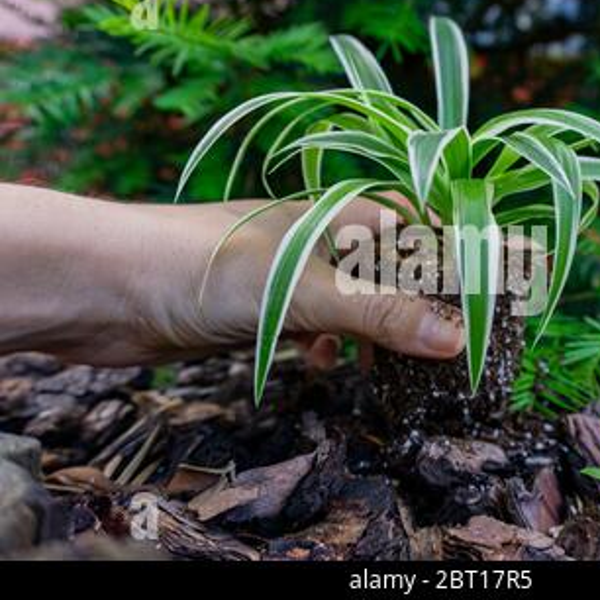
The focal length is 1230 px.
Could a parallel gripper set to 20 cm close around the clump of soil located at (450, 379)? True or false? True
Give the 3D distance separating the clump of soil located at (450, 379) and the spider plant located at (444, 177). 8.7 cm
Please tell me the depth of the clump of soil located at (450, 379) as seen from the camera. 52.0 cm
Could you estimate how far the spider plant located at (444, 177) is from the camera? 49.4 cm
